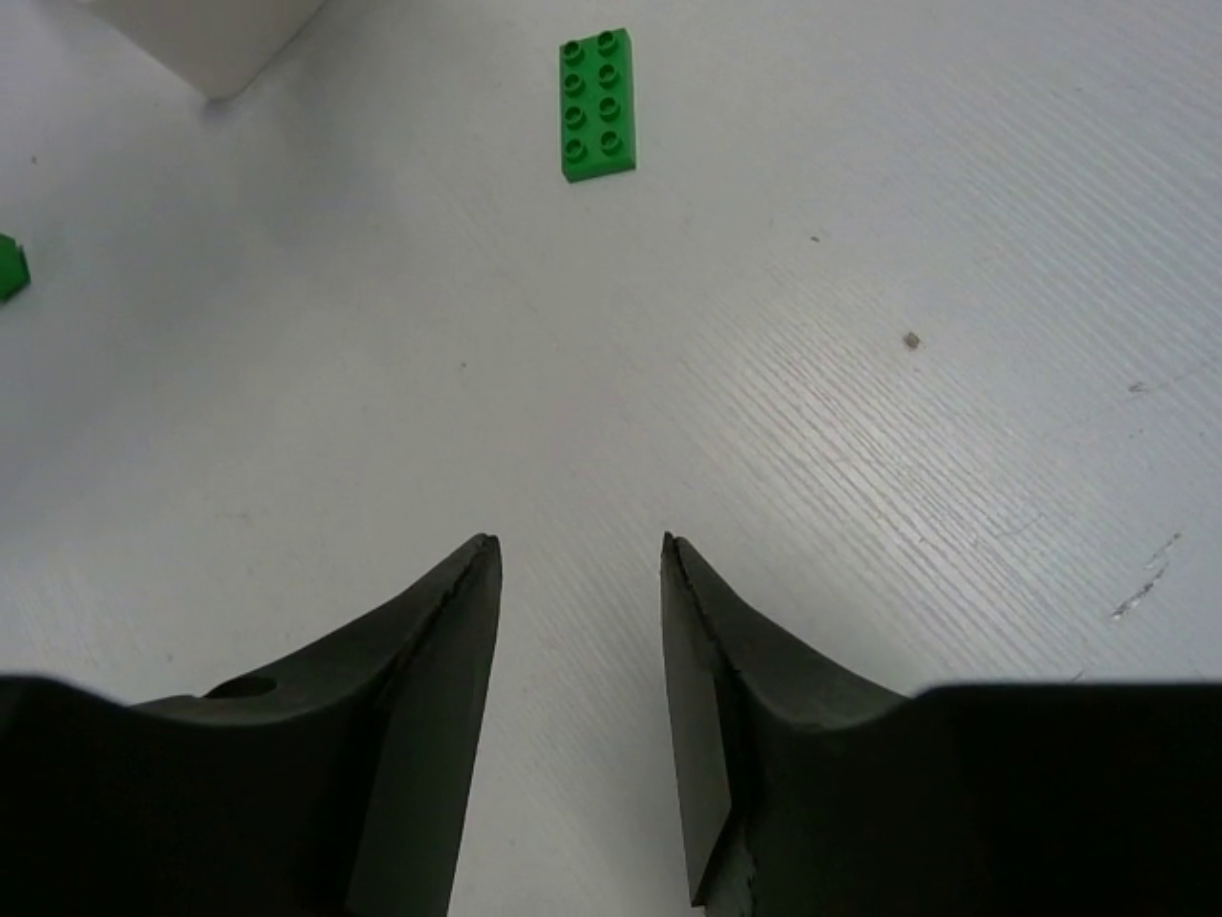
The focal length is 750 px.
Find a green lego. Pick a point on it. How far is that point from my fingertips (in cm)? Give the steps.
Where the fingertips would meet: at (579, 553), depth ≈ 14.9 cm
Green lego: at (596, 65), depth ≈ 32.8 cm
Ahead = object depth - fingertip depth = 32.8 - 14.9 = 17.9 cm
Right of the fingertips ≈ 0.0 cm
Down from the fingertips ≈ -19.5 cm
Total distance = sqrt(ahead^2 + right^2 + down^2) = sqrt(17.9^2 + 0.0^2 + (-19.5)^2) = 26.5 cm
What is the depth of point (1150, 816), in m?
0.030
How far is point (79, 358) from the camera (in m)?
0.422
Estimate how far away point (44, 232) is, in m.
0.450
